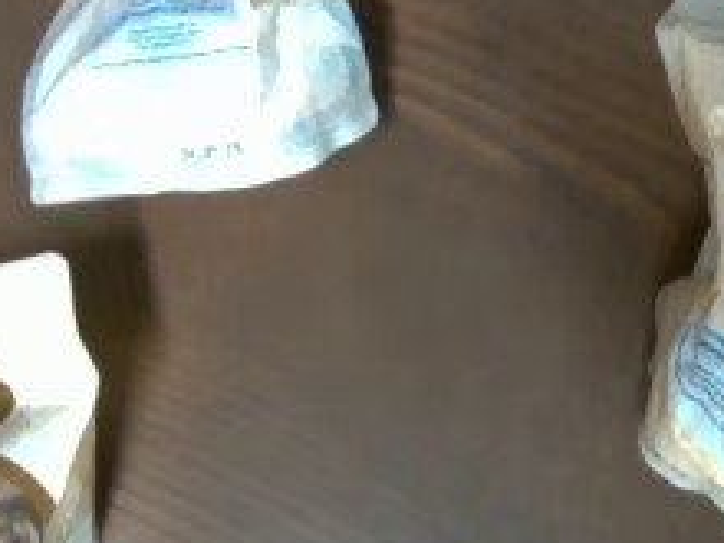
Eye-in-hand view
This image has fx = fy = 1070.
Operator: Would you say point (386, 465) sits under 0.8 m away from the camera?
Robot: yes
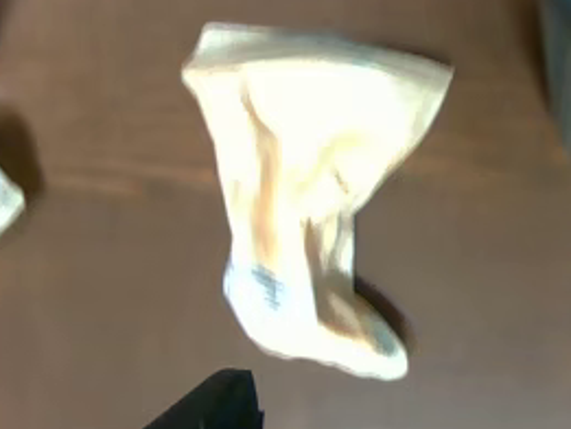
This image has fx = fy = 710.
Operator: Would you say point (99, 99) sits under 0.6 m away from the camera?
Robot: yes
